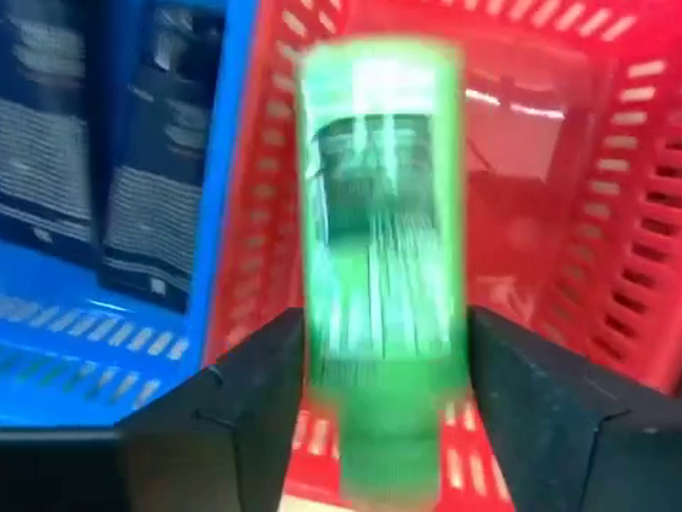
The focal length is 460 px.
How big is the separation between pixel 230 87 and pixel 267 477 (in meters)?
0.081

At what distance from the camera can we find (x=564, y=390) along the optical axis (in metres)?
0.066

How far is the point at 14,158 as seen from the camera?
155mm

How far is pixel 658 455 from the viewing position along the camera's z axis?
4.9 cm

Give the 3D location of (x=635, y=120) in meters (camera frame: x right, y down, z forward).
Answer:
(0.087, -0.040, 0.134)

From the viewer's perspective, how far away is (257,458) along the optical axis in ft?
0.228

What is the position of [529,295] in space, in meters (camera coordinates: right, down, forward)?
(0.069, 0.014, 0.167)

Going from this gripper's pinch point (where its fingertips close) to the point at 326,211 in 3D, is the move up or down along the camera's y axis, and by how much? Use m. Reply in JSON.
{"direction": "up", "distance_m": 0.027}

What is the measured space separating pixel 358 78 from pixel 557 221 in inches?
4.09

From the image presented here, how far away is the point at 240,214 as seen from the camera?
115 mm

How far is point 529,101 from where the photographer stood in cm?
15.2

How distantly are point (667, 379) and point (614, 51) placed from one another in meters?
0.099

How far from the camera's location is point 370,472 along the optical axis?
0.305ft

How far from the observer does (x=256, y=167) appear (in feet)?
0.384

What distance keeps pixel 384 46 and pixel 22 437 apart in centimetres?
8.4

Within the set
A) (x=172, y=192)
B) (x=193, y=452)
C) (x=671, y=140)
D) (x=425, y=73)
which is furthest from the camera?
(x=172, y=192)

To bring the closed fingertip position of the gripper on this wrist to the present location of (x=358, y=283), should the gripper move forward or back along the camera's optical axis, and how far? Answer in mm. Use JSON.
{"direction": "back", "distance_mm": 18}

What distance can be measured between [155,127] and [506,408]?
12.0cm

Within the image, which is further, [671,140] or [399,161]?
[671,140]

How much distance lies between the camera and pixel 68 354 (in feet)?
0.497

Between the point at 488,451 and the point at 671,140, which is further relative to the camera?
the point at 488,451

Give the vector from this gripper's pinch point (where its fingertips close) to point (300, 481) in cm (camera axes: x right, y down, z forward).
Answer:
(-2.4, 4.3, 1.7)

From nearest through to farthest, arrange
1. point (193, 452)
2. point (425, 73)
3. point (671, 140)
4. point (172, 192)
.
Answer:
1. point (193, 452)
2. point (425, 73)
3. point (671, 140)
4. point (172, 192)

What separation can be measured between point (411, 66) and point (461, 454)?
0.115m

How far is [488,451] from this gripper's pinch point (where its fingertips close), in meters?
0.065

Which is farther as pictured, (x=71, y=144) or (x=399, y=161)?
(x=71, y=144)

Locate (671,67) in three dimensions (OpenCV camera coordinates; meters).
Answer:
(0.090, -0.051, 0.123)
